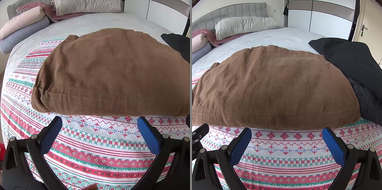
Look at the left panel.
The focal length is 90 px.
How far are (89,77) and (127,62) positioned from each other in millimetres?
114

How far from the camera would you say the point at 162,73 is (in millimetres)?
204

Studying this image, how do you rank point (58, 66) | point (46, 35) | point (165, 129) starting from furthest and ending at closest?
point (46, 35) → point (58, 66) → point (165, 129)

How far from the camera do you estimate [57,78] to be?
19.2cm

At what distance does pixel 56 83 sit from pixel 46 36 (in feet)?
1.77

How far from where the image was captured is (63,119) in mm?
184

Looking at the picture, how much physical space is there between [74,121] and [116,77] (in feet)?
0.44

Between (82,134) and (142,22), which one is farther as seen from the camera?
(142,22)

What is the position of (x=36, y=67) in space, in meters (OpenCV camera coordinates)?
(-0.231, -0.107, 0.287)

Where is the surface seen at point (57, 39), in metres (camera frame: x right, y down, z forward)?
(-0.213, -0.301, 0.399)

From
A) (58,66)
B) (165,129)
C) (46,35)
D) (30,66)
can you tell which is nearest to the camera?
(165,129)

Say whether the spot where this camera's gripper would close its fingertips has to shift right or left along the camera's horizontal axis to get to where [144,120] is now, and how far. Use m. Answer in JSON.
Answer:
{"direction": "right", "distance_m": 0.052}

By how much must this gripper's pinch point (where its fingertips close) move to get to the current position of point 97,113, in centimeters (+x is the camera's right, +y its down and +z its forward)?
(-0.3, 0.2, 3.4)

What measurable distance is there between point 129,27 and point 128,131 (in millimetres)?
676

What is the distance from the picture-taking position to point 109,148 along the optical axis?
148 millimetres

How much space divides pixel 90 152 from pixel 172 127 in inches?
8.04

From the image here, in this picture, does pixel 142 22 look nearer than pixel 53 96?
No

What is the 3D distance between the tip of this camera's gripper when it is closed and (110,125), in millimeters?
56

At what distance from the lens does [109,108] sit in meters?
0.16

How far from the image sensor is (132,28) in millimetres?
481

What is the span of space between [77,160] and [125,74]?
215mm

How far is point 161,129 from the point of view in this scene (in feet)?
0.51

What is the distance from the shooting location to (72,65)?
212 mm

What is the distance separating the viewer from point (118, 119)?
0.584 ft

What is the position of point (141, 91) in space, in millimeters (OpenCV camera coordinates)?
(102, -7, 180)

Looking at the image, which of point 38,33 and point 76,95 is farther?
point 38,33

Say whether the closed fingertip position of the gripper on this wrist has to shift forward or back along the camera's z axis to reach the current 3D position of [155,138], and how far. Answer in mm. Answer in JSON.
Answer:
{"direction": "back", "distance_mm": 68}
